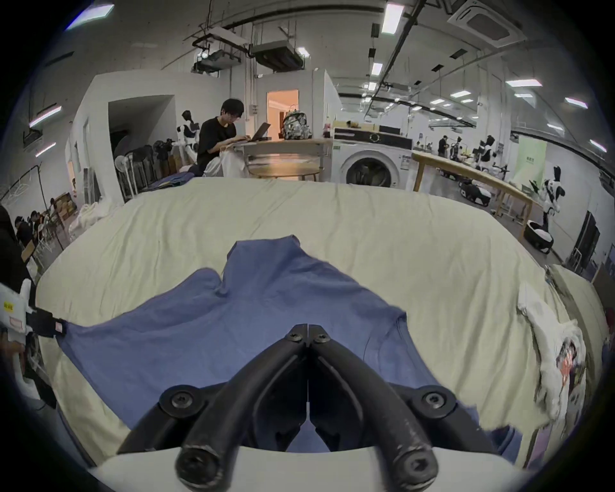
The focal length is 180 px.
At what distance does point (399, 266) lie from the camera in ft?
1.076

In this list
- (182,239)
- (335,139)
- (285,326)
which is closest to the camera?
(285,326)

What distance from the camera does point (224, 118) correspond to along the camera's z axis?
4.289ft

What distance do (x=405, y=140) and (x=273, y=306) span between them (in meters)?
1.351

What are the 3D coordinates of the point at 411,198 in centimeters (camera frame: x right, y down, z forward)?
(42.9, -19.4, 65.4)

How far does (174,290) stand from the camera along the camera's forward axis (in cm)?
26.5

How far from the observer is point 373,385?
6.1 cm

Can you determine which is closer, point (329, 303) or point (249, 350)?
point (249, 350)

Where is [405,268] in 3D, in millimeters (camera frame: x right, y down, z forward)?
(194, 44, 325)

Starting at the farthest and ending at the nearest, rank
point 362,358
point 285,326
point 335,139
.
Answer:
point 335,139
point 285,326
point 362,358

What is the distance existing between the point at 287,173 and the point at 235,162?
1.578 feet

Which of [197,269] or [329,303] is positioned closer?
[329,303]

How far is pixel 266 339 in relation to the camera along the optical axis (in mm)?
215

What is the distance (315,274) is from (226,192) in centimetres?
58.9

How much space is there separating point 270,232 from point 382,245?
260 mm

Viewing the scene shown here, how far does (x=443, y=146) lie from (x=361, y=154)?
6.477 m

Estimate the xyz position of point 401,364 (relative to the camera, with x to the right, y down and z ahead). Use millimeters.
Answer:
(116, 147, 174)

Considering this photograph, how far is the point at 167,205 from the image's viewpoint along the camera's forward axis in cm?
58.7

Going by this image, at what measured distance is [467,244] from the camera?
0.391 m

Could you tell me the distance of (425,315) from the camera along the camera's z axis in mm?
235

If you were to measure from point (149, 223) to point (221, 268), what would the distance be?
0.421 metres

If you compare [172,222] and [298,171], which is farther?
[298,171]

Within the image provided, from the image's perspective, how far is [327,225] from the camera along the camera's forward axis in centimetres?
45.4
